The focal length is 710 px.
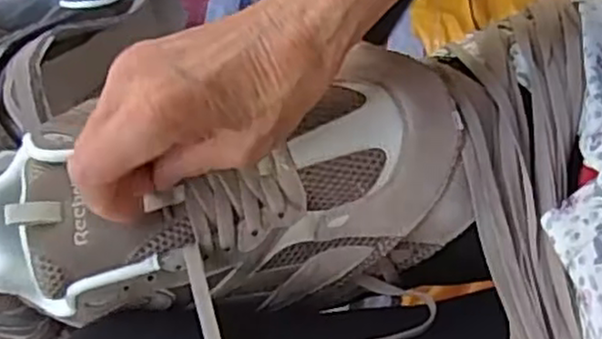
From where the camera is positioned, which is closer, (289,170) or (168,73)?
(168,73)

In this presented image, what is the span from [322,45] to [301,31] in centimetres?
1.2

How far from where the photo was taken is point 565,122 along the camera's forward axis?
37.7 cm

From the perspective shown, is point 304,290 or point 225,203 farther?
point 304,290

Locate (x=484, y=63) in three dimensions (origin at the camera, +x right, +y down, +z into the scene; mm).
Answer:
(108, -62, 411)

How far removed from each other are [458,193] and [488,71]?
0.079m

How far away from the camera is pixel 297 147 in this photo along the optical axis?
0.362 meters

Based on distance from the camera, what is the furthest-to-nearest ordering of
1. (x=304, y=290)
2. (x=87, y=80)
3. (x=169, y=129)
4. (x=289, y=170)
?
(x=87, y=80), (x=304, y=290), (x=289, y=170), (x=169, y=129)

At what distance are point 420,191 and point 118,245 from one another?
6.07 inches

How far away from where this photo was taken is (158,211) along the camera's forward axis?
1.192 ft

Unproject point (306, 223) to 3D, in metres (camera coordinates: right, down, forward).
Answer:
(0.003, 0.029, 0.373)

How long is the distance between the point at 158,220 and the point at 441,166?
0.147 meters

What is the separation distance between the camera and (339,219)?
0.375 m

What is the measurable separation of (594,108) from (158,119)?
219 millimetres

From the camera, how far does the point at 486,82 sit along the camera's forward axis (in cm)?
39.8

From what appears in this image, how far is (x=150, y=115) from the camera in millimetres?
291

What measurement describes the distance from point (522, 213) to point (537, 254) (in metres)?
0.023

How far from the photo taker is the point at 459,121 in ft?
1.201

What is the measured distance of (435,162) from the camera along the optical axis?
14.16 inches

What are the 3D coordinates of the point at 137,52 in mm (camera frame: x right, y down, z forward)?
(-69, -50, 304)

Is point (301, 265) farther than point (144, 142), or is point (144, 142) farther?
point (301, 265)

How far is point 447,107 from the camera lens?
0.366 metres

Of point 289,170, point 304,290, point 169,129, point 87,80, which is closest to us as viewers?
point 169,129
